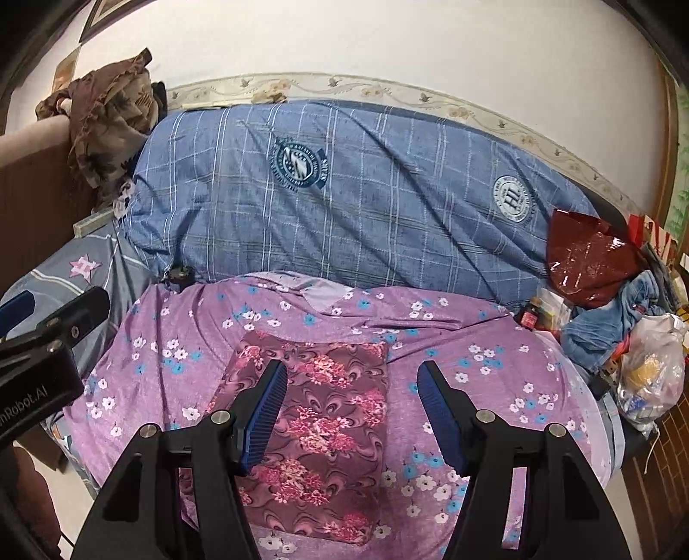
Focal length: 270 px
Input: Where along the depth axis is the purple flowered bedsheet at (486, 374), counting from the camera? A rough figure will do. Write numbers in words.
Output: seventeen inches
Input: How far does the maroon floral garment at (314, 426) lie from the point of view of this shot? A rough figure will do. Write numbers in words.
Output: eleven inches
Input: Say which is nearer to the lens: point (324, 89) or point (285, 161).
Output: point (285, 161)
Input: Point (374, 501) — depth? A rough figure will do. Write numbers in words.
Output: nine inches
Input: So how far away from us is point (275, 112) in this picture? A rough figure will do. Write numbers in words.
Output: twenty-one inches
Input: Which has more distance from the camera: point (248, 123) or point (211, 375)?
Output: point (248, 123)
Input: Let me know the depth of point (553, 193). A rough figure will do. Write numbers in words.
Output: twenty-two inches
